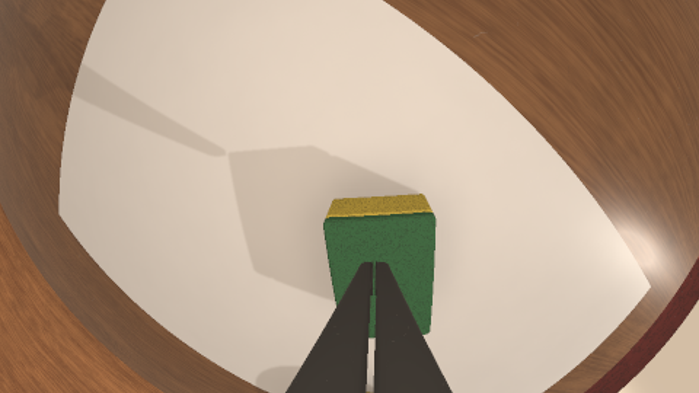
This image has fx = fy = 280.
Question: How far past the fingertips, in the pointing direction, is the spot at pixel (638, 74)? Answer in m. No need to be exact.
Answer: 0.06 m

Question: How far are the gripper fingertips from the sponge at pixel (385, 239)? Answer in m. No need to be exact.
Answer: 0.02 m

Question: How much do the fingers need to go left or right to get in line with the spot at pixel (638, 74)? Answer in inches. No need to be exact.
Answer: 9 in to the right

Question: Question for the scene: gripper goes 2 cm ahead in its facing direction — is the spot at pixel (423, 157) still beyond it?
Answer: yes

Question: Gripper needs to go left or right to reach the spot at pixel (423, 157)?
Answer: right

